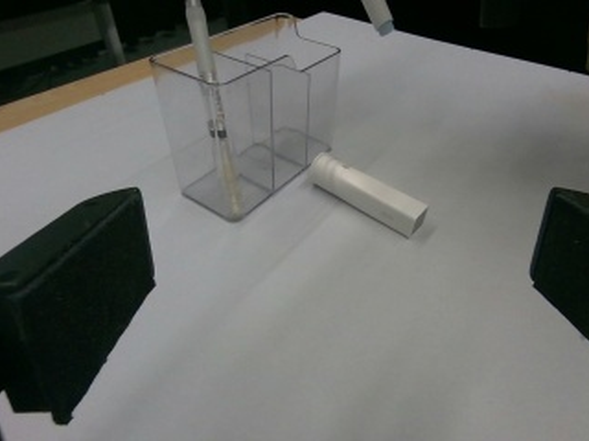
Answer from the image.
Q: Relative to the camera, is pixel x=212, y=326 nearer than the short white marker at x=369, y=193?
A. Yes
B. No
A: A
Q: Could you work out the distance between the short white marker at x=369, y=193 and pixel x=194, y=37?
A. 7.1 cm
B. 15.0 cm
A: B
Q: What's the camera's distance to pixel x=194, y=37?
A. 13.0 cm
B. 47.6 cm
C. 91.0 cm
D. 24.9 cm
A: D
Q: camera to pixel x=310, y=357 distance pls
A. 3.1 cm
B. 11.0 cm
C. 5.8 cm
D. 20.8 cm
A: D
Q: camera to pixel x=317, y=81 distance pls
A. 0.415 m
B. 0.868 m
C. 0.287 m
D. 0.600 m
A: C
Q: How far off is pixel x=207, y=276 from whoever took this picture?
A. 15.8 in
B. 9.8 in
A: B
